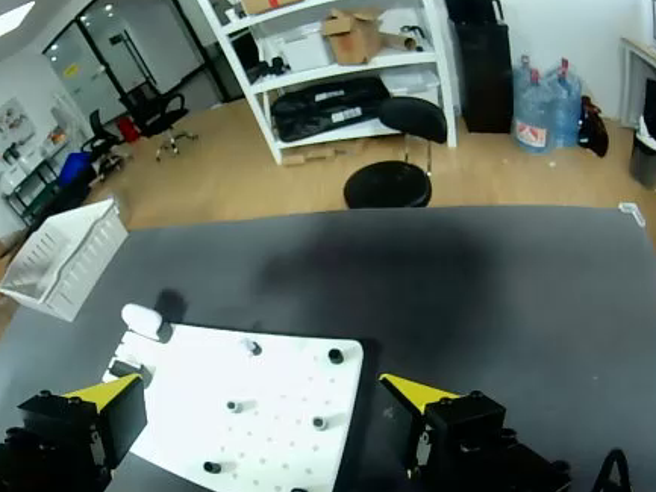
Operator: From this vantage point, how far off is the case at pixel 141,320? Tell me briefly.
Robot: Close to 315 mm.
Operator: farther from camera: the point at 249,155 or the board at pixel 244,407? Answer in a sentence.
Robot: The point at 249,155 is more distant.
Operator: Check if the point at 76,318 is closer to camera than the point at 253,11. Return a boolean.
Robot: true
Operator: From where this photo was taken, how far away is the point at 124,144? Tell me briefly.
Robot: 3900 mm.
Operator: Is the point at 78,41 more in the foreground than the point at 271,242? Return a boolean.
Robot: false
